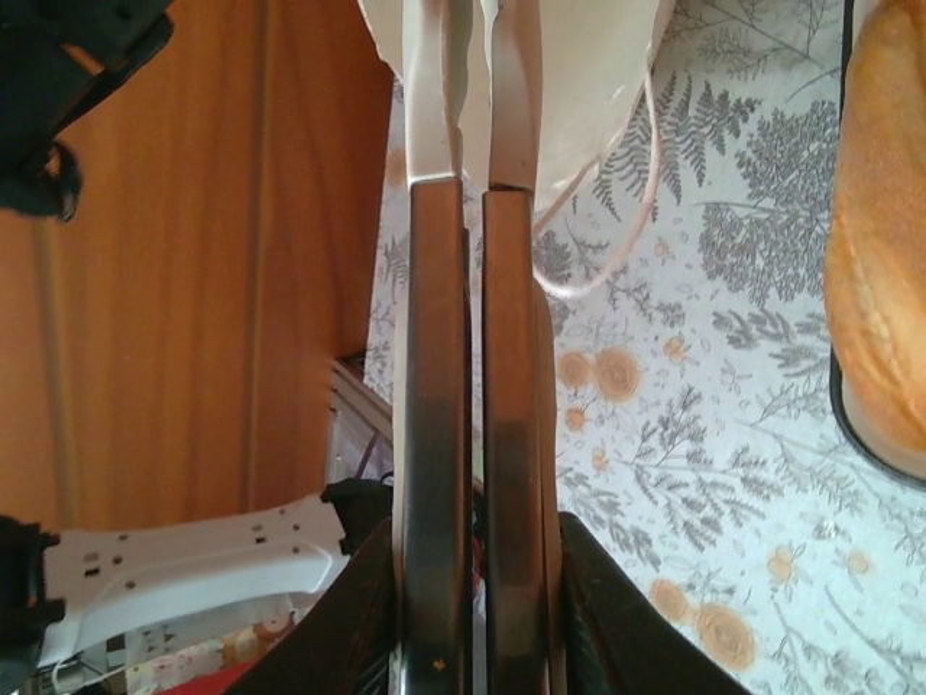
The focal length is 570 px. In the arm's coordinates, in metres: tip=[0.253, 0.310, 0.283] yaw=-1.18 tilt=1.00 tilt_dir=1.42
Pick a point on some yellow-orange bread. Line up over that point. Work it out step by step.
Yellow-orange bread: at (876, 252)
Where the gripper would land: right of the picture
Offset right in the picture ≈ -0.010 m
Offset up in the picture ≈ 0.067 m
Picture right, in the arm's axes = (cos(yaw), sin(yaw)) = (cos(-1.18), sin(-1.18)) = (0.381, -0.925)
Picture up, in the arm's axes = (-sin(yaw), cos(yaw)) = (0.925, 0.381)
Move = offset right × picture right + offset up × picture up = -0.010 × (0.381, -0.925) + 0.067 × (0.925, 0.381) = (0.058, 0.035) m
Target = tip + move = (0.253, 0.310) + (0.058, 0.035) = (0.311, 0.345) m
Length of the move = √(0.058² + 0.035²) = 0.068 m
Lined up before moving (within 0.02 m)? 0.068 ≥ 0.02, so no
